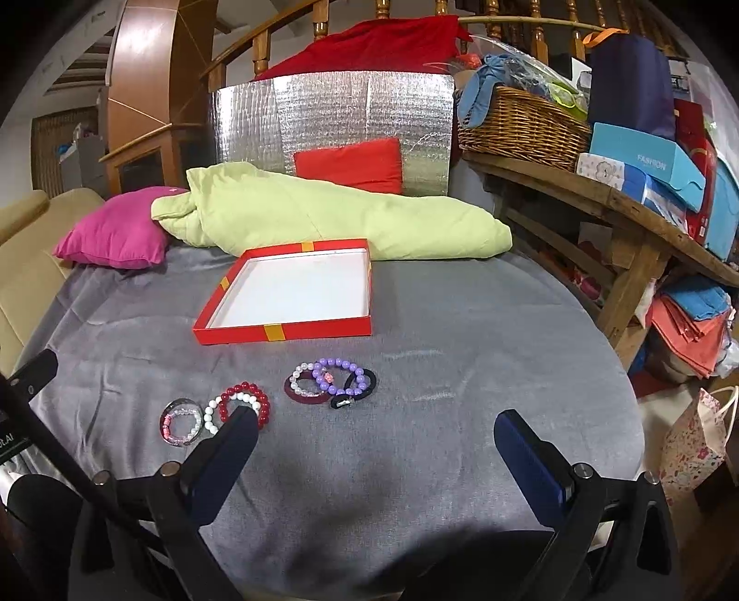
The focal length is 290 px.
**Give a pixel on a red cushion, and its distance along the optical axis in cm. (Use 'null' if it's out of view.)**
(351, 164), 93.7 cm

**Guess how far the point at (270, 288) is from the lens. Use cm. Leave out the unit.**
47.3

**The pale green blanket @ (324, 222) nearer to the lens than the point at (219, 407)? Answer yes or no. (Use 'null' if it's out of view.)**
No

